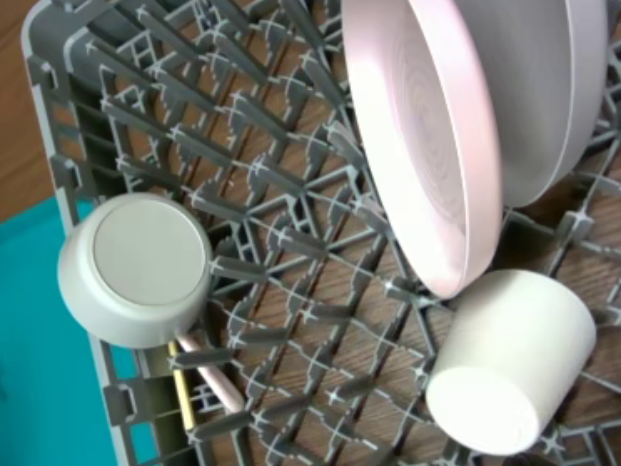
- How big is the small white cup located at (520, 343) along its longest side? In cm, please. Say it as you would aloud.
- ten centimetres
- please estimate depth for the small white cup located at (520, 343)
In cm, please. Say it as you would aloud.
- twenty-seven centimetres
